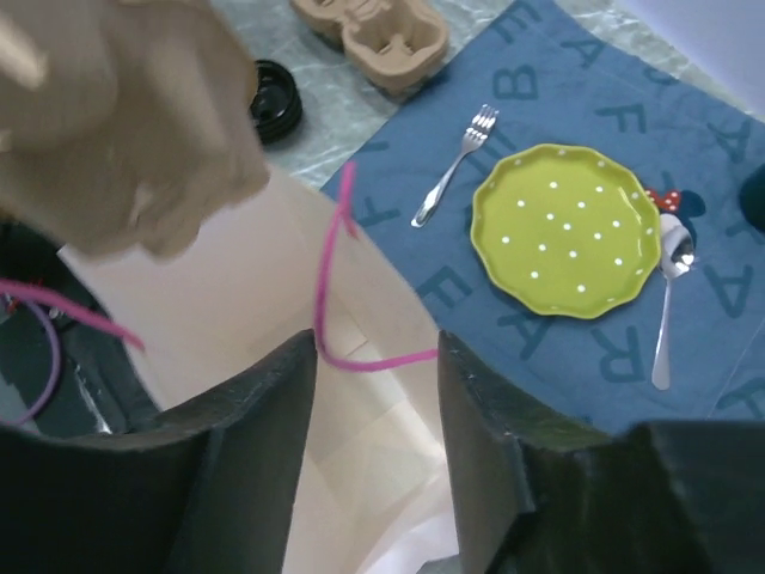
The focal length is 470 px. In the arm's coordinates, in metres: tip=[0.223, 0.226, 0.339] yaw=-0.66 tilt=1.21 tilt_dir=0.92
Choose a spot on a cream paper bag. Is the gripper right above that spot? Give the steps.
Cream paper bag: pixel (384, 483)
Spot straight below the gripper: (405, 412)
Offset right in the image ~ -0.022 m
Offset up in the image ~ -0.065 m
Image right, in the arm's axes = (cos(yaw), sin(yaw)) = (cos(-0.66), sin(-0.66)) = (0.790, -0.613)
Image up, in the arm's axes = (-sin(yaw), cos(yaw)) = (0.613, 0.790)
Move = offset right * image right + offset up * image up = -0.022 * (0.790, -0.613) + (-0.065) * (0.613, 0.790) = (-0.057, -0.038) m
New position = tip + move = (0.223, 0.226) + (-0.057, -0.038) = (0.166, 0.188) m
Distance to move = sqrt((-0.057)**2 + (-0.038)**2) = 0.069 m
Lined up (within 0.02 m)? 0.069 >= 0.02, so no
